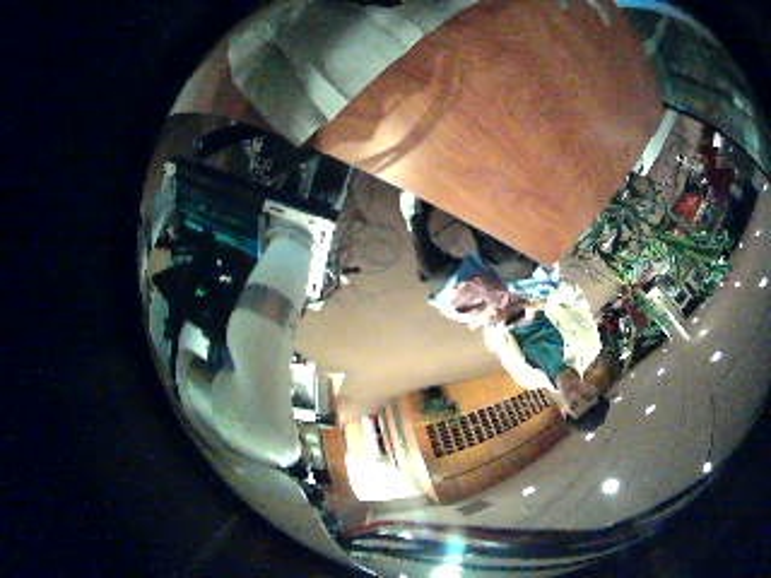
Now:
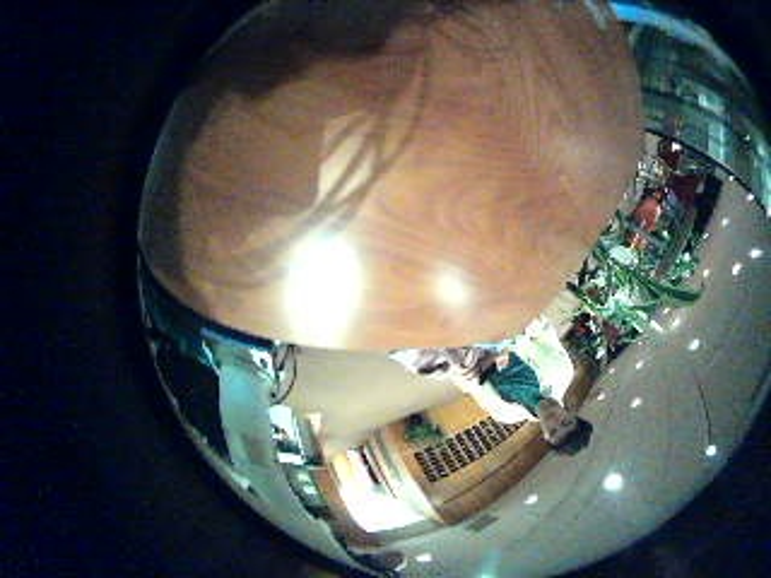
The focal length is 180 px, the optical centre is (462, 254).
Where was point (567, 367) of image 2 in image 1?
[595, 340]
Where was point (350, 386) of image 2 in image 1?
[378, 346]
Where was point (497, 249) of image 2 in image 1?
[536, 138]
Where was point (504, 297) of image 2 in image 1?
[542, 194]
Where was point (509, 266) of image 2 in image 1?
[545, 159]
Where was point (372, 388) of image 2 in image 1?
[398, 352]
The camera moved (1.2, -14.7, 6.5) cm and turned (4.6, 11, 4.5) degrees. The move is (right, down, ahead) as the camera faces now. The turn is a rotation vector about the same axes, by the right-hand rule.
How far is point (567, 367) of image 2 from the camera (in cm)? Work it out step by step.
Same point in image 1: (595, 340)
Lens distortion: too large to triangulate
Depth ≈ 68.7 cm
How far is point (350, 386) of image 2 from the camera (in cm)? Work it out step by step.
Same point in image 1: (378, 346)
Lens distortion: too large to triangulate
Depth ≈ 148.8 cm
